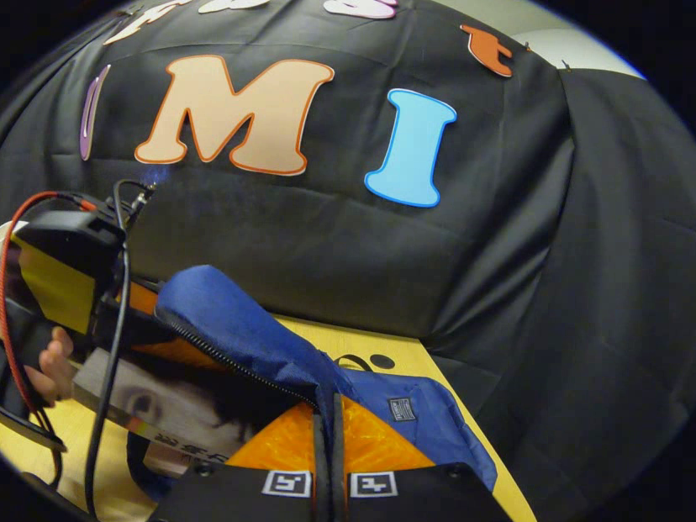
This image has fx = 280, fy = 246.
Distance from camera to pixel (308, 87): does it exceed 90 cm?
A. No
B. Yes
A
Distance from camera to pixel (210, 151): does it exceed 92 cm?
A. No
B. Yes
A
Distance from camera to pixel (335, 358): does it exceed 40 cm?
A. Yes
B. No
A
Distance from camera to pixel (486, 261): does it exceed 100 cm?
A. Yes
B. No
B
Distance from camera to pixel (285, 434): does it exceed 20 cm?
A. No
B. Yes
A
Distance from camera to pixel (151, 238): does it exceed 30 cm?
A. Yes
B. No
A
